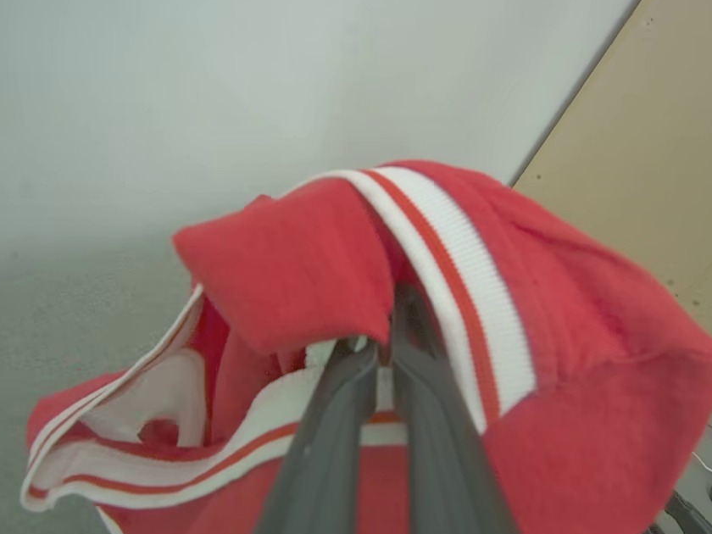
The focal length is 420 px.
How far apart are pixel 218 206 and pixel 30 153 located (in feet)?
0.798

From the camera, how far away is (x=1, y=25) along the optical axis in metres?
0.356

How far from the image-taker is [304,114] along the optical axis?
2.121 feet

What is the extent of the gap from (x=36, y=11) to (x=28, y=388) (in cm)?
32.3

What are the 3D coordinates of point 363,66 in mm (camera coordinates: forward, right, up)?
(664, 13, 319)

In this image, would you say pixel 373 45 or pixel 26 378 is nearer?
pixel 26 378

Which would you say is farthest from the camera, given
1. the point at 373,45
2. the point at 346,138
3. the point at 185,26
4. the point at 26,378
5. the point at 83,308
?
the point at 346,138

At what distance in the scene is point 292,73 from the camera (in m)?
0.586

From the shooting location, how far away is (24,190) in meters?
0.444

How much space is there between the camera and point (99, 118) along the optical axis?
454 mm

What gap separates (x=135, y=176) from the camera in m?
0.521

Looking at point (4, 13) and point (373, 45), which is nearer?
point (4, 13)

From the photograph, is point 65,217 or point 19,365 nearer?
point 19,365

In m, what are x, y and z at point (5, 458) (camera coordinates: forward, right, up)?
(0.283, -0.245, -0.134)

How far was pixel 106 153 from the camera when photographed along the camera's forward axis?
0.481m

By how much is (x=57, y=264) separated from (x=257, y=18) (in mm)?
385

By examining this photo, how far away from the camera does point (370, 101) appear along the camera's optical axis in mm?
726

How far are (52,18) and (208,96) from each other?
0.565ft

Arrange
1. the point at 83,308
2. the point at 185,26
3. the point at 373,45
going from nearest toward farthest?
the point at 83,308
the point at 185,26
the point at 373,45

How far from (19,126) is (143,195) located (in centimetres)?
15.1

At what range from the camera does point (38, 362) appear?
0.346 metres

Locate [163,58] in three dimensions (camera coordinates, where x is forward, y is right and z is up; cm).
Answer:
(46.3, -20.9, 22.8)

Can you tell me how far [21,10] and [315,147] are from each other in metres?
0.409
